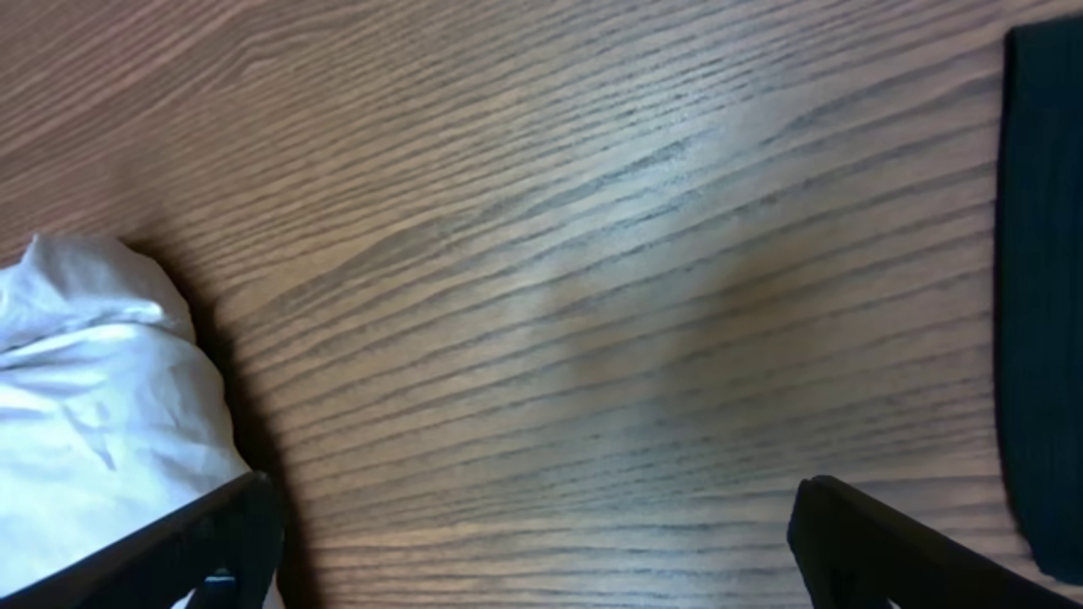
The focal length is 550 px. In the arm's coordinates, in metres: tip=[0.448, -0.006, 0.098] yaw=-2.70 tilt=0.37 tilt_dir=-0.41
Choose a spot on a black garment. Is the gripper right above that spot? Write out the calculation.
Black garment: at (1039, 213)
Where the gripper would land: (612, 358)
Error right in the image ~ 0.121 m
Error up in the image ~ 0.051 m
Image right, in the arm's axes = (cos(yaw), sin(yaw)) = (cos(-2.70), sin(-2.70)) = (-0.904, -0.427)
Image up, in the arm's axes = (-sin(yaw), cos(yaw)) = (0.427, -0.904)
Move = error right * image right + error up * image up = 0.121 * (-0.904, -0.427) + 0.051 * (0.427, -0.904) = (-0.088, -0.098) m
New position = tip + move = (0.448, -0.006) + (-0.088, -0.098) = (0.360, -0.104) m
Distance to move = sqrt((-0.088)**2 + (-0.098)**2) = 0.132 m
Lined up (within 0.02 m)? 0.132 >= 0.02, so no
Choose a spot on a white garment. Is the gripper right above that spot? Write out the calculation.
White garment: at (119, 450)
Where the gripper would land: (612, 358)
Error right in the image ~ -0.186 m
Error up in the image ~ -0.042 m
Image right, in the arm's axes = (cos(yaw), sin(yaw)) = (cos(-2.70), sin(-2.70)) = (-0.904, -0.427)
Image up, in the arm's axes = (-sin(yaw), cos(yaw)) = (0.427, -0.904)
Move = error right * image right + error up * image up = -0.186 * (-0.904, -0.427) + (-0.042) * (0.427, -0.904) = (0.150, 0.117) m
New position = tip + move = (0.448, -0.006) + (0.150, 0.117) = (0.598, 0.111) m
Distance to move = sqrt(0.150**2 + 0.117**2) = 0.190 m
Lined up (within 0.02 m)? 0.190 >= 0.02, so no
